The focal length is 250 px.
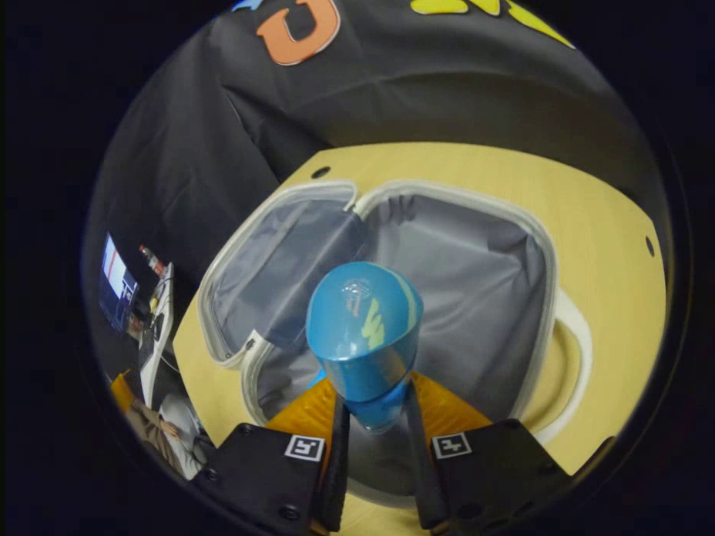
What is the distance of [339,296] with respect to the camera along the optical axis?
0.265ft

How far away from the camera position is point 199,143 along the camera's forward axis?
0.503 meters

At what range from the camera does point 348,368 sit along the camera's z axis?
0.244 feet

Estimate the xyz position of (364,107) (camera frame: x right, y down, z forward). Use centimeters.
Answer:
(0.9, -39.7, 44.6)

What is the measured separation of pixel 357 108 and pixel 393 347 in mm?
566

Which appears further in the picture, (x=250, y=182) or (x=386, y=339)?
(x=250, y=182)

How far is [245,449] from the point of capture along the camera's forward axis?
0.058 metres

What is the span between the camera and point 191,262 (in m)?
0.937

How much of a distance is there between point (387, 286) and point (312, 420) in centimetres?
7.2

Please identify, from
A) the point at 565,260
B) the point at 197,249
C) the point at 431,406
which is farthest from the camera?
the point at 197,249

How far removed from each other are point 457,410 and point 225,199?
81.3cm

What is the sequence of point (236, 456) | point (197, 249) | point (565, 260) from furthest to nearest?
point (197, 249) > point (565, 260) > point (236, 456)

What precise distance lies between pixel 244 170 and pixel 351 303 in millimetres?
685

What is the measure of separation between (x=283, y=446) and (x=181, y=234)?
3.371 ft

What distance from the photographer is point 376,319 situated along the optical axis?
75 millimetres

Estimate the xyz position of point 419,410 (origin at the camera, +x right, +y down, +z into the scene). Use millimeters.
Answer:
(27, 71, 93)

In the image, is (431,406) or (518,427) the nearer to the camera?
(518,427)

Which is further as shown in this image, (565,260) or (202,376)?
(202,376)

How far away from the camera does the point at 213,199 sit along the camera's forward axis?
68.3 cm

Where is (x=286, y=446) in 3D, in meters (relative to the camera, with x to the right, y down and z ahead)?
(-0.026, 0.069, 0.064)

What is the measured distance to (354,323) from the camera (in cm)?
7.4

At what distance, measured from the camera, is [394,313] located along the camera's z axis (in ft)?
0.250

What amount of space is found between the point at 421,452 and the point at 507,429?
1.33 inches
